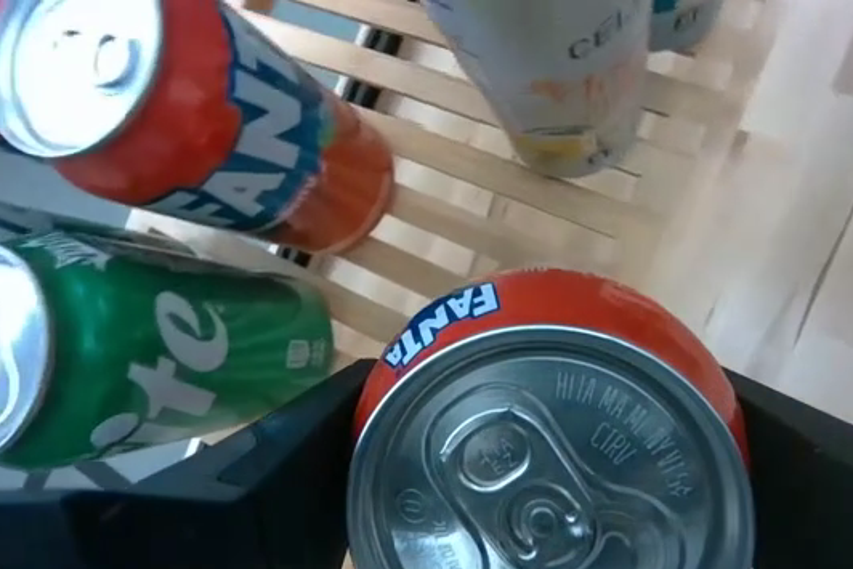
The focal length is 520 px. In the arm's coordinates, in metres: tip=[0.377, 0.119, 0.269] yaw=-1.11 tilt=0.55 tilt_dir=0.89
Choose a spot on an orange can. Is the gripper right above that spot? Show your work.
Orange can: at (550, 457)
Going straight down, the gripper lands at: (536, 383)
Gap right in the picture: about 0.007 m
Gap up in the picture: about -0.010 m
Picture right, in the arm's axes = (cos(yaw), sin(yaw)) = (cos(-1.11), sin(-1.11)) = (0.445, -0.896)
Picture up, in the arm's axes = (-sin(yaw), cos(yaw)) = (0.896, 0.445)
Move = gap right * picture right + gap up * picture up = 0.007 * (0.445, -0.896) + (-0.010) * (0.896, 0.445) = (-0.006, -0.011) m
New position = tip + move = (0.377, 0.119) + (-0.006, -0.011) = (0.371, 0.108) m
Length of the move = sqrt((-0.006)^2 + (-0.011)^2) = 0.013 m
Lined up (within 0.02 m)? 0.013 < 0.02, so yes
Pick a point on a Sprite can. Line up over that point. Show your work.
Sprite can: at (143, 345)
Going straight down, the gripper lands at: (536, 383)
Gap right in the picture: about -0.105 m
Gap up in the picture: about 0.010 m
Picture right, in the arm's axes = (cos(yaw), sin(yaw)) = (cos(-1.11), sin(-1.11)) = (0.445, -0.896)
Picture up, in the arm's axes = (-sin(yaw), cos(yaw)) = (0.896, 0.445)
Move = gap right * picture right + gap up * picture up = -0.105 * (0.445, -0.896) + 0.010 * (0.896, 0.445) = (-0.038, 0.099) m
New position = tip + move = (0.377, 0.119) + (-0.038, 0.099) = (0.339, 0.218) m
Length of the move = sqrt((-0.038)^2 + 0.099^2) = 0.106 m
Lined up before the move (within 0.02 m)? 0.106 >= 0.02, so no
